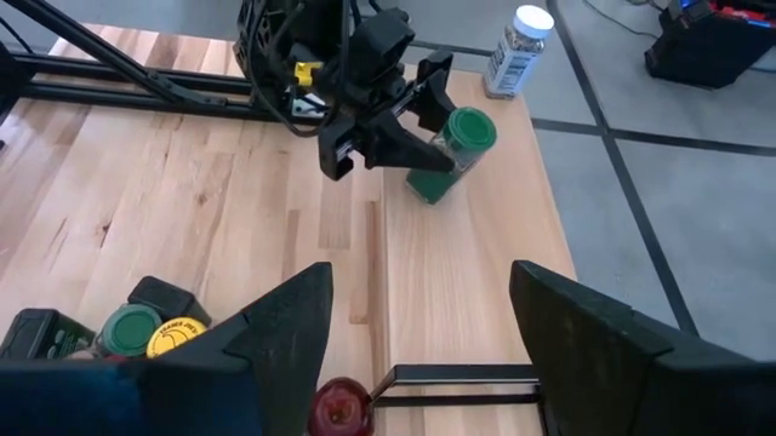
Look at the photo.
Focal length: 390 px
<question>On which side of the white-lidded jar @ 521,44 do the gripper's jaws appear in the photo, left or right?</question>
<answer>left</answer>
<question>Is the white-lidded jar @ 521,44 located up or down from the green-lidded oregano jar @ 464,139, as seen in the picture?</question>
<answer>up</answer>
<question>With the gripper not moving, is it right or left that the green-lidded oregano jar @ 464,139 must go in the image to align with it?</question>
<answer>left</answer>
